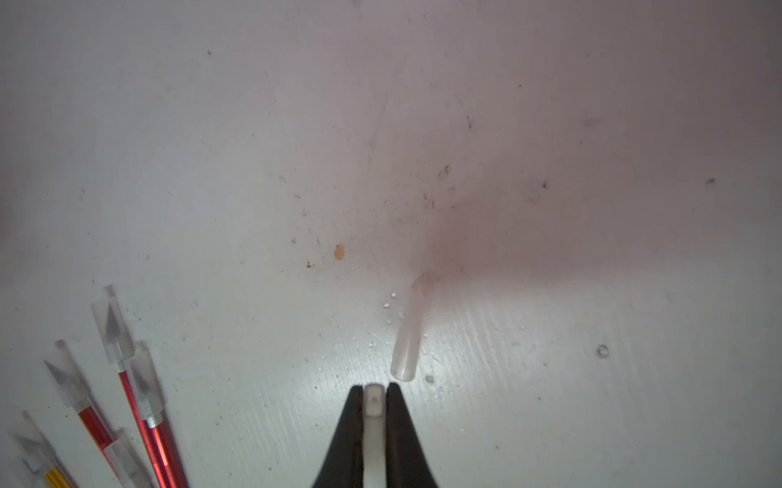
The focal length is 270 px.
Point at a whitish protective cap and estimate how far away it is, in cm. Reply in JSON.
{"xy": [118, 344], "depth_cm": 18.7}
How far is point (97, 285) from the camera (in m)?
0.194
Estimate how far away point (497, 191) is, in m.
0.122
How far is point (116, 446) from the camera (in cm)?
20.7
